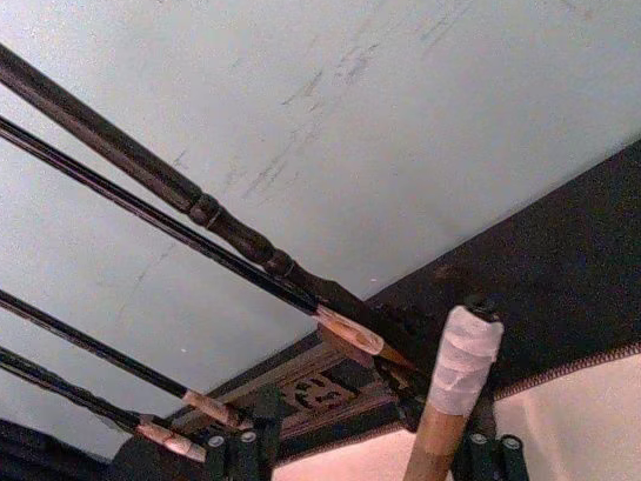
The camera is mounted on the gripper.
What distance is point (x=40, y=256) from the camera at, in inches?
Approx. 20.4 inches
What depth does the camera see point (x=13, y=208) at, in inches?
Approx. 18.5 inches
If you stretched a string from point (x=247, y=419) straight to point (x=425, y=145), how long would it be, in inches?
Approx. 9.2 inches
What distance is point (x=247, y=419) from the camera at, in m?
Approx. 0.317 metres
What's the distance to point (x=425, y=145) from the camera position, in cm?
Approx. 34.0 centimetres
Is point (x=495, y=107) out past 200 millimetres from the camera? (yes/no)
Yes
